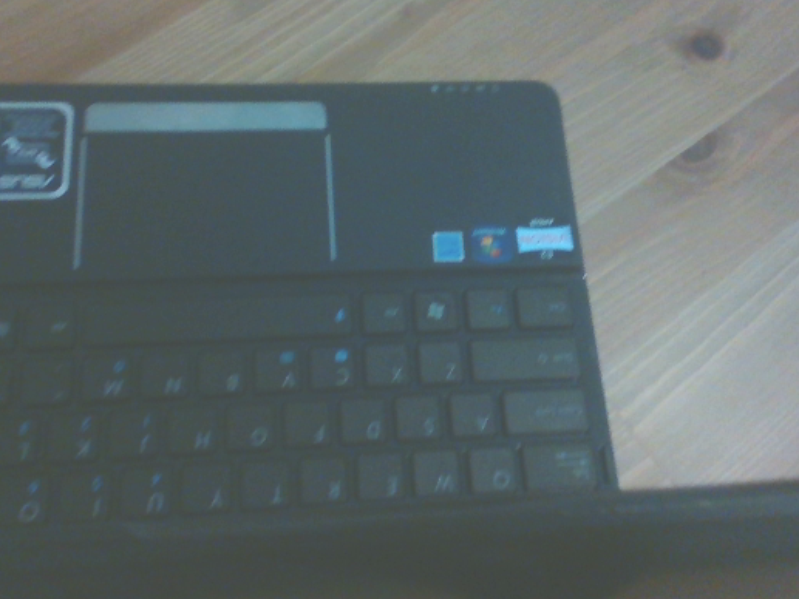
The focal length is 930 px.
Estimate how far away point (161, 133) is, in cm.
33.2
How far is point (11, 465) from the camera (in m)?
0.289
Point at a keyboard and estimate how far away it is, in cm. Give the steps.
Position in the image: (115, 331)
Edge pixels: (233, 88), (236, 529)
Size in pixels = √((236 - 233)² + (529 - 88)²) = 441 px
Real size ≈ 15.4 cm
Depth = focal length × real size / size in pixels = 930 × 15.4 / 441 = 32.5 cm
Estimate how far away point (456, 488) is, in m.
0.300
